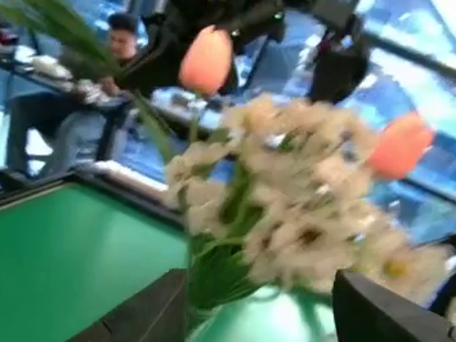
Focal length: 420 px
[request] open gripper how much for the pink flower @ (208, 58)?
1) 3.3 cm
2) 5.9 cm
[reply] 1) 3.3 cm
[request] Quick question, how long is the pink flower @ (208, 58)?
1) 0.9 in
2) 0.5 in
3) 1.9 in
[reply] 3) 1.9 in
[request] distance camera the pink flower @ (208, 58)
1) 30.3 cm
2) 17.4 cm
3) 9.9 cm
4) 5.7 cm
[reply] 1) 30.3 cm
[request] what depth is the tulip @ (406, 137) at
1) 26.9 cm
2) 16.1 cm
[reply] 1) 26.9 cm
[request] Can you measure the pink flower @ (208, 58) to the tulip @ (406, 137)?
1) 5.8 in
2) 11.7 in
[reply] 1) 5.8 in
